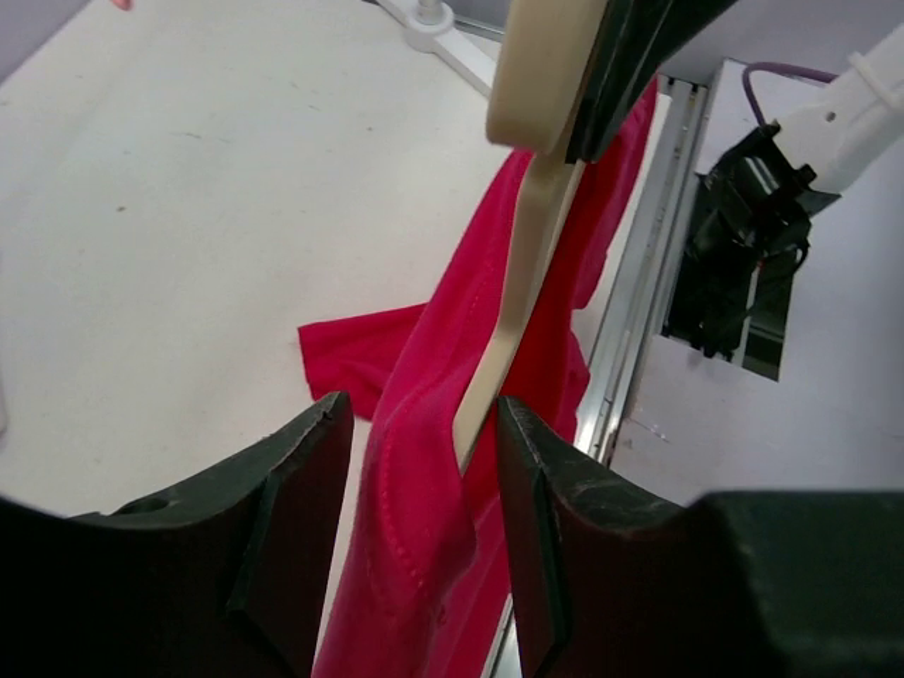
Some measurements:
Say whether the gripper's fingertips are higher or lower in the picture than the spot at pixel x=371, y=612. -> higher
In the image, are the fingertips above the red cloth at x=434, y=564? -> yes
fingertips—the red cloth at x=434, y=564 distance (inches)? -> 1.6 in
